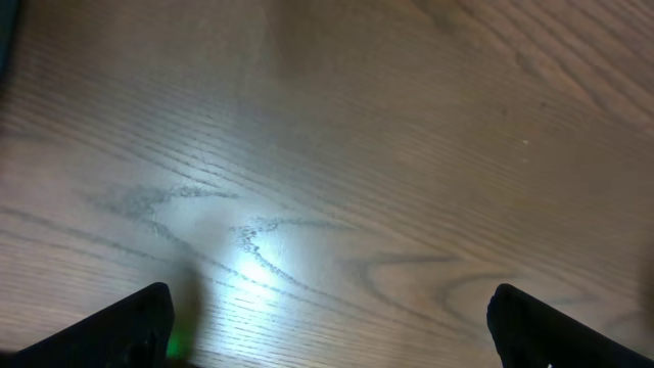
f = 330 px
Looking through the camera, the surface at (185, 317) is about 306 mm away.
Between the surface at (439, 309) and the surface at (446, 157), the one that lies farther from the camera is the surface at (439, 309).
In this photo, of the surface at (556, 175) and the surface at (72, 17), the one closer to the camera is the surface at (72, 17).
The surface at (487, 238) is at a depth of 332 mm.
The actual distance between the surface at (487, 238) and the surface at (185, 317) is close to 302 mm.
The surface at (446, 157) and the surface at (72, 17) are 303 mm apart.
